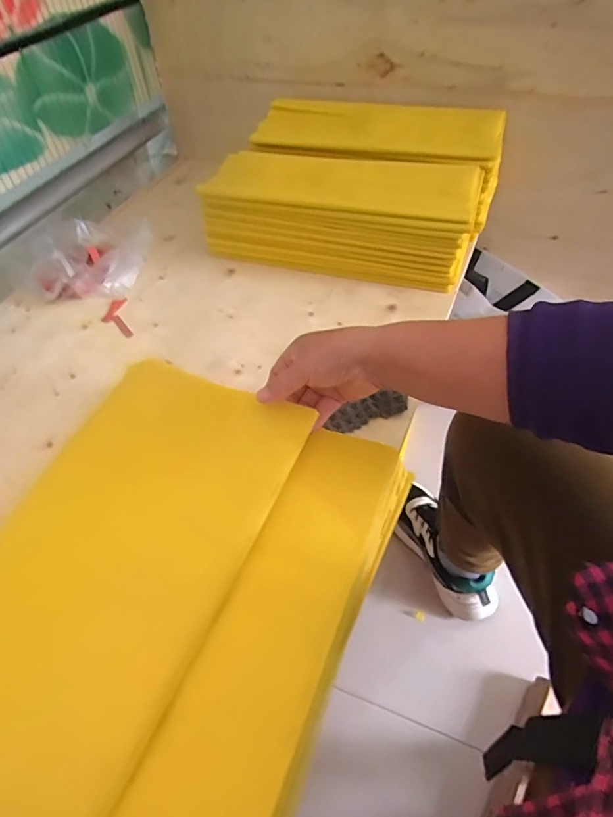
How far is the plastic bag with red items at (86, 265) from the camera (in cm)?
71.5
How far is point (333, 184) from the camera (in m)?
0.65
